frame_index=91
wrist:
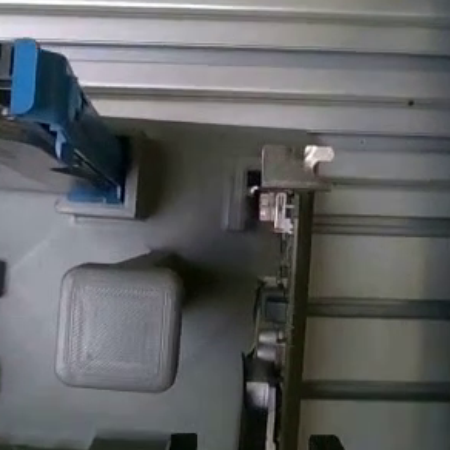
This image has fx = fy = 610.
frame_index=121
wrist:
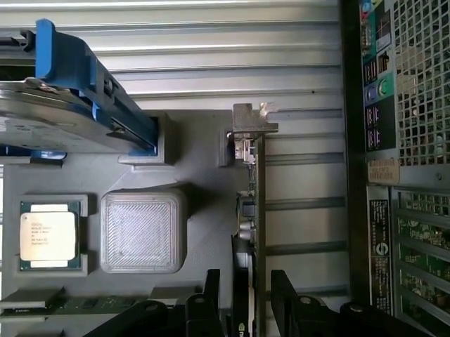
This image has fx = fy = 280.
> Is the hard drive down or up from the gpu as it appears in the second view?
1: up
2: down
1
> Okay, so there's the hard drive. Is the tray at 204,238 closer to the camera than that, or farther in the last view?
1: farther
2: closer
1
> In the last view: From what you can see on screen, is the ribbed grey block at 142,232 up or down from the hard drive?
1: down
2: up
1
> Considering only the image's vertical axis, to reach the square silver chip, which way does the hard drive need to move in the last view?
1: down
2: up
1
